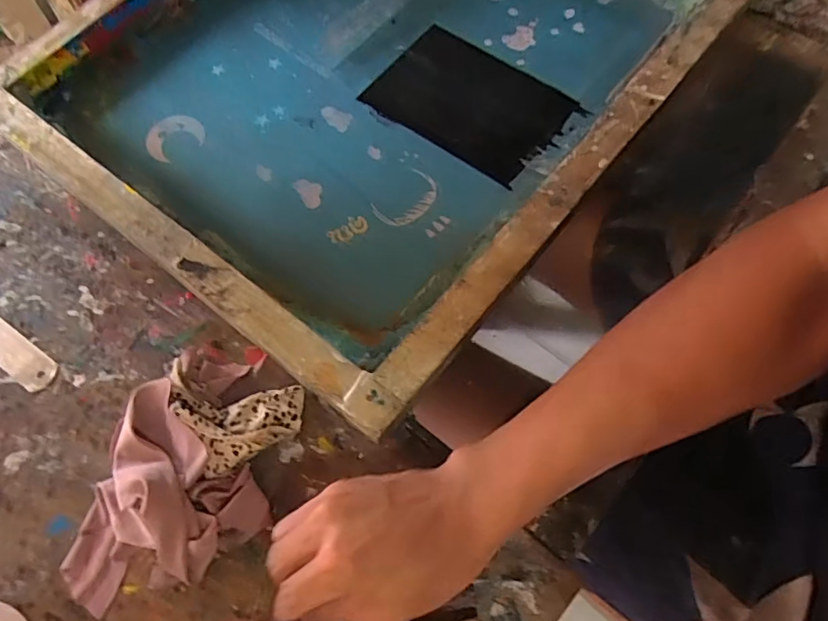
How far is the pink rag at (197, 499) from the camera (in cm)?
34.0
